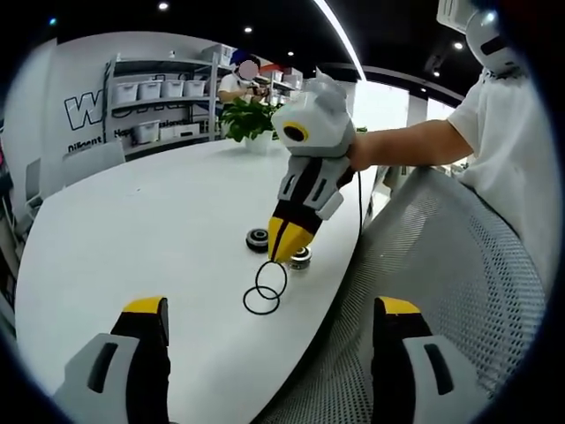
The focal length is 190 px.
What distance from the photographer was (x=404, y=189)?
0.971 feet

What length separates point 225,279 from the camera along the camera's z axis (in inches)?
9.24

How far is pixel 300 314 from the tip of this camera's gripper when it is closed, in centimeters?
10.2

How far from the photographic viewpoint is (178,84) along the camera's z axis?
5.467 ft

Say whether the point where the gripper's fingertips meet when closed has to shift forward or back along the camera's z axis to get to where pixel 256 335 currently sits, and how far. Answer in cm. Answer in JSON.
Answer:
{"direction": "forward", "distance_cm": 5.3}

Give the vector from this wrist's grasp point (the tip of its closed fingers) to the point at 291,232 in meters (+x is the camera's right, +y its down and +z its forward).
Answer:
(0.010, -0.040, 0.076)

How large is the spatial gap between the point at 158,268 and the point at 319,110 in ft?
0.963

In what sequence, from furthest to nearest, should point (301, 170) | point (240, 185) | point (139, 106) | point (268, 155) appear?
point (139, 106) → point (268, 155) → point (240, 185) → point (301, 170)

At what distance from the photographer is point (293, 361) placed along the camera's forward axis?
143 mm

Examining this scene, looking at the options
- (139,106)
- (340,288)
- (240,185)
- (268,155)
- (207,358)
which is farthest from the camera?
(139,106)

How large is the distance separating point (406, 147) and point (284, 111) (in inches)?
8.31

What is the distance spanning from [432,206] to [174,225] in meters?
0.450

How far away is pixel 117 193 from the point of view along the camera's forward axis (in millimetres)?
456

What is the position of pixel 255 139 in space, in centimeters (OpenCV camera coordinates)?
(-11.8, -38.8, 90.2)

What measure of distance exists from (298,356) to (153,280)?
21.4cm

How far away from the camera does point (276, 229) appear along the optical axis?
0.208 metres

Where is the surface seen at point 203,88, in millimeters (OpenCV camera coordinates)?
(-1028, -1726, 1989)

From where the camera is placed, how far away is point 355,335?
0.162 meters

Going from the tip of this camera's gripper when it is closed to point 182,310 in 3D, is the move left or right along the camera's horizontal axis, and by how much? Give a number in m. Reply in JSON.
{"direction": "left", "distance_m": 0.119}

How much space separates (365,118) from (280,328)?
603.8 cm

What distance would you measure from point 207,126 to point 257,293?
3193 mm

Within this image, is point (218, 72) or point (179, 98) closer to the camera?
point (179, 98)

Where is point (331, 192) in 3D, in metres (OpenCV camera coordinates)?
(0.053, -0.023, 0.181)

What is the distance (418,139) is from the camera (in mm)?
227

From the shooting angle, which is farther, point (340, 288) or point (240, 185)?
point (240, 185)

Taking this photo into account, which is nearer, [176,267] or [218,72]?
[176,267]

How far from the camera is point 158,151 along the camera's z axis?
225.1cm
